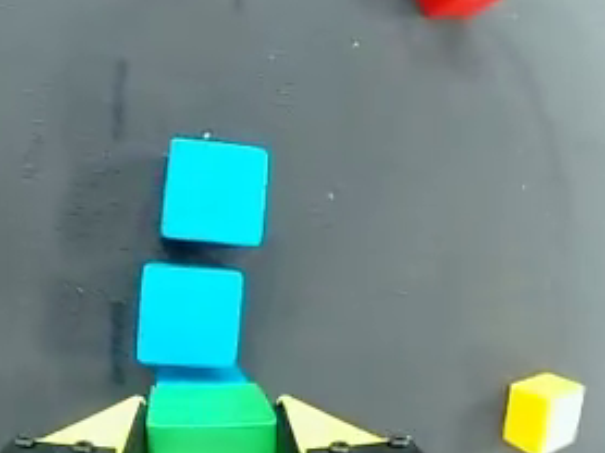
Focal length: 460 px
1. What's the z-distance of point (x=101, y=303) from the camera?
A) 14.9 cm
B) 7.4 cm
A
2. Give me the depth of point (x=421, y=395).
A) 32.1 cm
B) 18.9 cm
B
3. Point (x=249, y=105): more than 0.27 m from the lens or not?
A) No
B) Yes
A
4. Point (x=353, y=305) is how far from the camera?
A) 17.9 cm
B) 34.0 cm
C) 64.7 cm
A
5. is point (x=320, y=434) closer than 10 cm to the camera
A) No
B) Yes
B
